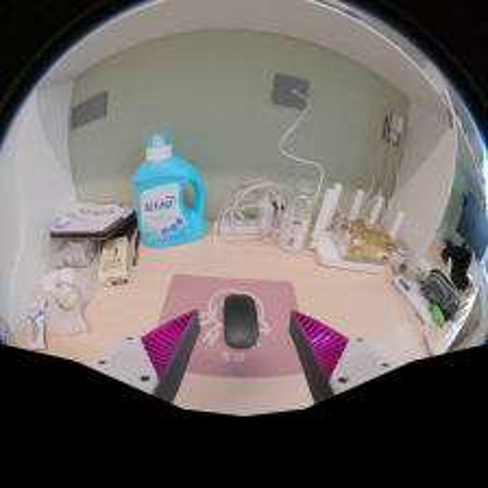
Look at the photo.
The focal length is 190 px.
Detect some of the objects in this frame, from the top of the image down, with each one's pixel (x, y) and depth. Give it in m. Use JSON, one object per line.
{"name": "gray wall socket", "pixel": [282, 94], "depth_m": 0.362}
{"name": "white tube", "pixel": [358, 199], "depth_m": 0.463}
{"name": "white tube", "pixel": [377, 205], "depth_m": 0.460}
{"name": "blue detergent bottle", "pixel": [164, 221], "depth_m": 0.423}
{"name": "clear plastic bottle", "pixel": [295, 223], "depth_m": 0.432}
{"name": "gold plastic package", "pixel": [360, 242], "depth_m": 0.421}
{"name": "white wifi router", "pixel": [327, 253], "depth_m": 0.452}
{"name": "beige small box", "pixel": [114, 255], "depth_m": 0.374}
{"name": "black computer mouse", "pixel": [240, 312], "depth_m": 0.310}
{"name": "pink mouse pad", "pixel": [275, 356], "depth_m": 0.273}

